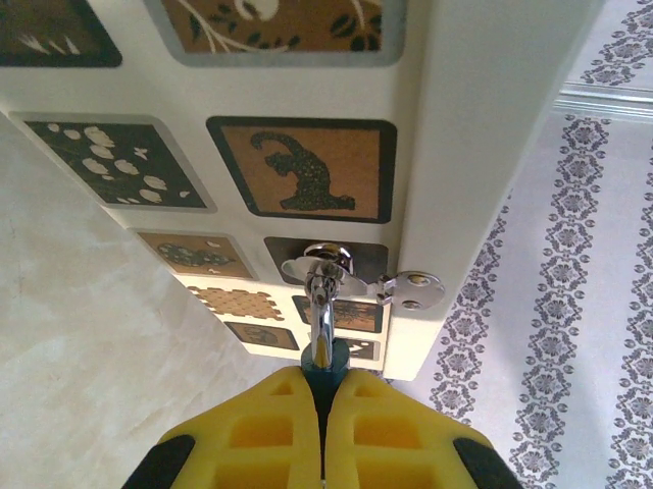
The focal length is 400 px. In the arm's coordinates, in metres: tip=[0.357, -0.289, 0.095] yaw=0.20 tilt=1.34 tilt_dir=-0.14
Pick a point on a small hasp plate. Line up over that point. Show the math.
Small hasp plate: pixel (412, 289)
Spot straight below the gripper: (44, 323)
Gap right in the image ~ 0.024 m
Gap up in the image ~ 0.013 m
Image right, in the arm's axes = (cos(yaw), sin(yaw)) = (cos(0.20), sin(0.20)) = (0.980, 0.199)
Image up, in the arm's axes = (-sin(yaw), cos(yaw)) = (-0.199, 0.980)
Move = gap right * image right + gap up * image up = 0.024 * (0.980, 0.199) + 0.013 * (-0.199, 0.980) = (0.021, 0.018) m
Goal = tip + move = (0.357, -0.289) + (0.021, 0.018) = (0.378, -0.271) m
Distance to move = sqrt(0.021**2 + 0.018**2) = 0.028 m
Lined up already (within 0.02 m)? 0.028 >= 0.02, so no
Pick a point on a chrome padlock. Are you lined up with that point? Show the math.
Chrome padlock: pixel (323, 264)
Spot straight below the gripper: (44, 323)
Gap right in the image ~ 0.019 m
Gap up in the image ~ 0.023 m
Image right, in the arm's axes = (cos(yaw), sin(yaw)) = (cos(0.20), sin(0.20)) = (0.980, 0.199)
Image up, in the arm's axes = (-sin(yaw), cos(yaw)) = (-0.199, 0.980)
Move = gap right * image right + gap up * image up = 0.019 * (0.980, 0.199) + 0.023 * (-0.199, 0.980) = (0.014, 0.026) m
Goal = tip + move = (0.357, -0.289) + (0.014, 0.026) = (0.371, -0.263) m
Distance to move = sqrt(0.014**2 + 0.026**2) = 0.030 m
Lined up (within 0.02 m)? 0.030 >= 0.02, so no
